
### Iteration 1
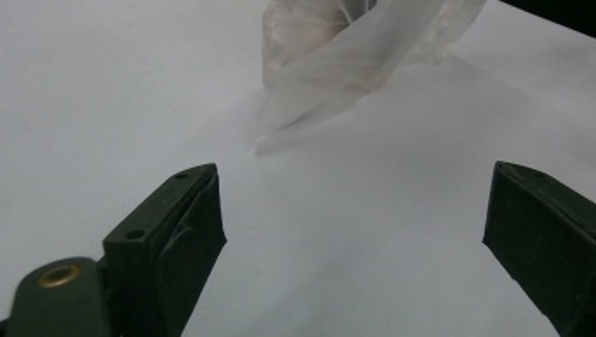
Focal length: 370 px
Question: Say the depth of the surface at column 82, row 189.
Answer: 19.8 cm.

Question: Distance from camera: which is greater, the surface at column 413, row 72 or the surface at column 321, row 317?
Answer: The surface at column 413, row 72.

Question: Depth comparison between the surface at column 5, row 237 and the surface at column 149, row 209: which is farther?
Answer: The surface at column 5, row 237.


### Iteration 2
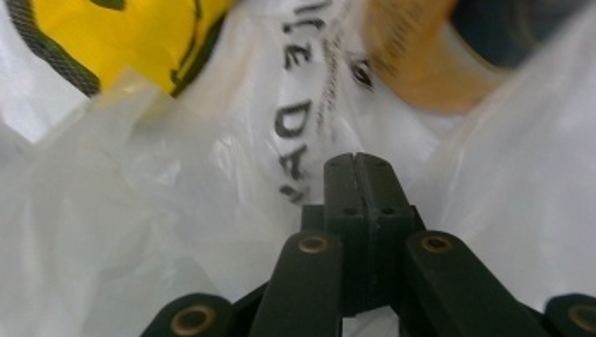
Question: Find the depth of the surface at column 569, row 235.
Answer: 14.9 cm.

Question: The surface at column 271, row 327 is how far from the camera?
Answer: 5.3 cm.

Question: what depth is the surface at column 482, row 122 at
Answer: 15.7 cm.

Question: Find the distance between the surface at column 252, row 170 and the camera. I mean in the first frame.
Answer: 22.2 cm.

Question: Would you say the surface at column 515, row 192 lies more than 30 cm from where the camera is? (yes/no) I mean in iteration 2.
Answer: No.

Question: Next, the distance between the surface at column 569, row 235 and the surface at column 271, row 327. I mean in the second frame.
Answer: 15.2 cm.

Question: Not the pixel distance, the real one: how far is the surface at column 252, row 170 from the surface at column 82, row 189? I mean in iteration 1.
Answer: 8.8 cm.

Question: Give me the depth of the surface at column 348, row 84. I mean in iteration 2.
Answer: 14.6 cm.

